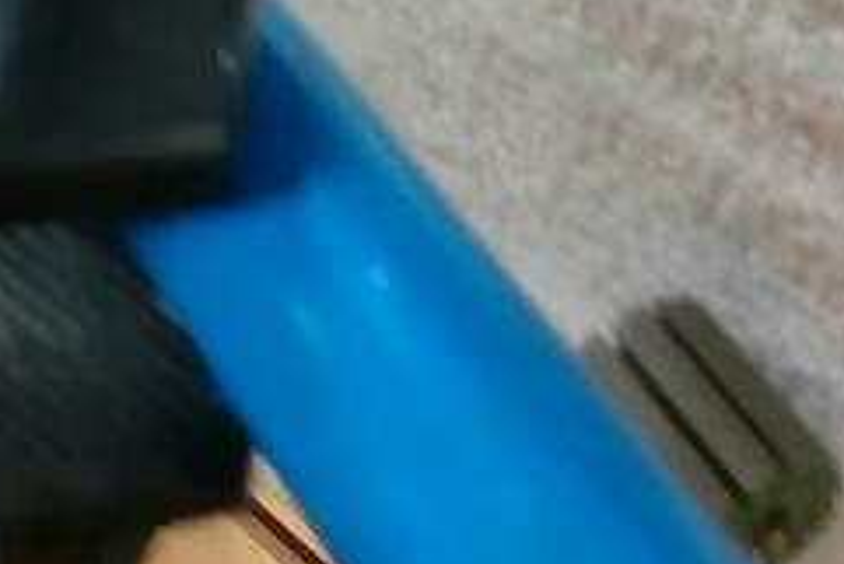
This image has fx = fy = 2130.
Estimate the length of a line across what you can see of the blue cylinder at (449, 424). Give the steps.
Physical size ≈ 1.7 cm
Edge pixels: (322, 531), (556, 335)
Size in the image = √((556 − 322)² + (531 − 335)²) = 305 px
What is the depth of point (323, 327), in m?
0.122
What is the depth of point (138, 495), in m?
0.136
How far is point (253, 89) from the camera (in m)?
0.135
